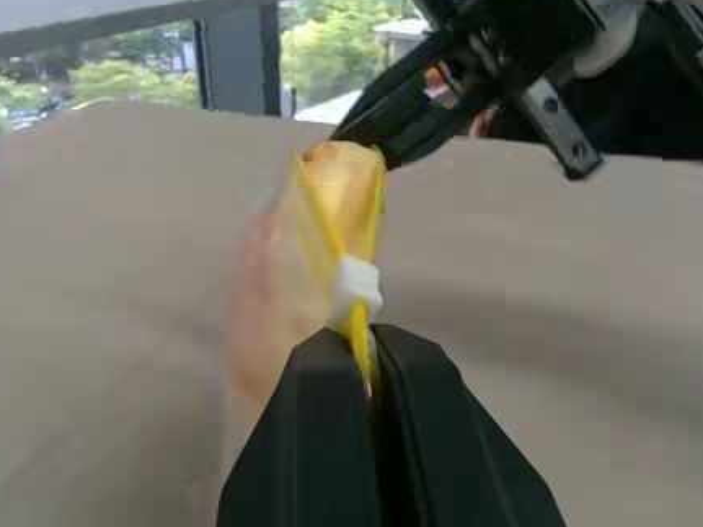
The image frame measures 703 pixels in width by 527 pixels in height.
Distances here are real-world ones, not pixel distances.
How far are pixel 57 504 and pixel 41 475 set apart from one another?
0.02 metres

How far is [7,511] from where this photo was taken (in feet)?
0.70

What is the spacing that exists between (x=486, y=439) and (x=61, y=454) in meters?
0.22

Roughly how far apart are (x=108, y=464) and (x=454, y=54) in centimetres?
19.5

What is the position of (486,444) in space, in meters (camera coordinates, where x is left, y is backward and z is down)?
(-0.014, -0.068, 0.019)

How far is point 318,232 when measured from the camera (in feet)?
0.36

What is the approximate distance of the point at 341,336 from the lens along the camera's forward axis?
0.289 ft

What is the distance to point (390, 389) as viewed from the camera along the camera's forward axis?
0.07 metres

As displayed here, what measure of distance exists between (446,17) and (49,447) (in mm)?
216

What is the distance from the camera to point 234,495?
0.06 metres

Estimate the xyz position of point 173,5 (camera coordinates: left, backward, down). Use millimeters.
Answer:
(257, -929, -372)

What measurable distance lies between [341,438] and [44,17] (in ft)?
2.85

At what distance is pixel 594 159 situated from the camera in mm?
240

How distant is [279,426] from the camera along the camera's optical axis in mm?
68

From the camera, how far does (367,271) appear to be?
9.7 centimetres

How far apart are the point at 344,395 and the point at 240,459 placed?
0.01 m

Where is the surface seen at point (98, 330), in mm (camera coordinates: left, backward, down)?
(123, -305, 33)

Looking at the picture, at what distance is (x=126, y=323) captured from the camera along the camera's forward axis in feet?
1.01
